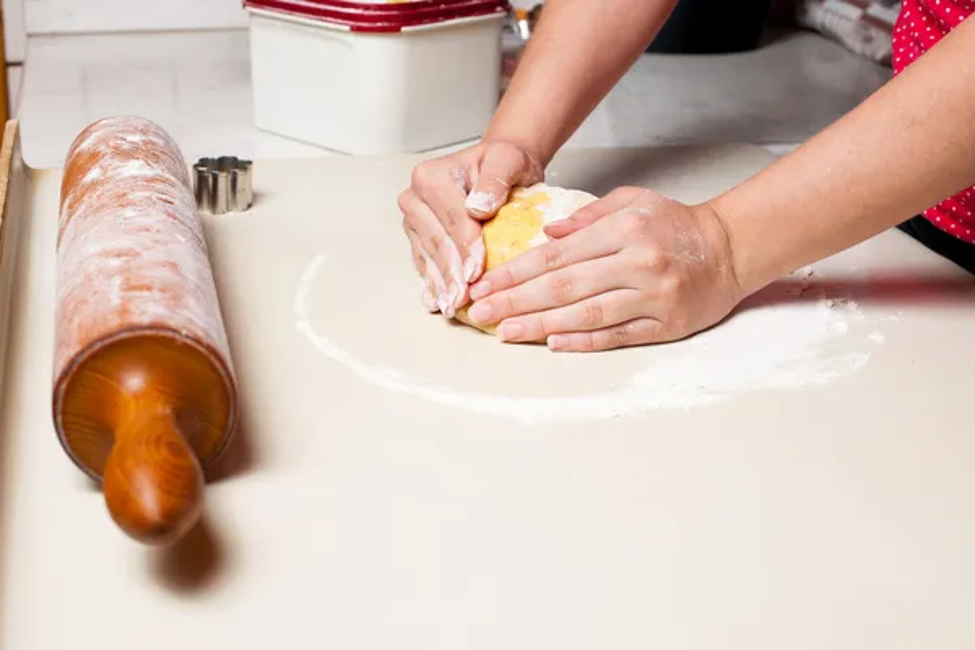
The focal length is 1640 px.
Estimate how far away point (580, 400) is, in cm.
101.5
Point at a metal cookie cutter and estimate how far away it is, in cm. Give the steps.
Location: (223, 184)
Edge pixels: (194, 176), (252, 194)
Apparent size = √((252 - 194)² + (194 - 176)²) = 61 px
Real size ≈ 4.6 cm
Depth = focal length · real size / apparent size = 1640 · 4.6 / 61 = 123.7 cm
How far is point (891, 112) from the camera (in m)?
1.022
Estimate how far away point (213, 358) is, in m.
0.880
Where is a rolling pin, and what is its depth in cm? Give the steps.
Location: (137, 330)
Edge pixels: (117, 119), (160, 541)
Apparent size = √((160 - 117)² + (541 - 119)²) = 424 px
Real size ≈ 23.0 cm
Depth = focal length · real size / apparent size = 1640 · 23.0 / 424 = 89.0 cm
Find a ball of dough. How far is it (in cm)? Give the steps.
Location: (524, 228)
Edge pixels: (455, 317), (558, 187)
Apparent size = √((558 - 455)² + (317 - 187)²) = 166 px
Real size ≈ 11.1 cm
Depth = focal length · real size / apparent size = 1640 · 11.1 / 166 = 109.7 cm
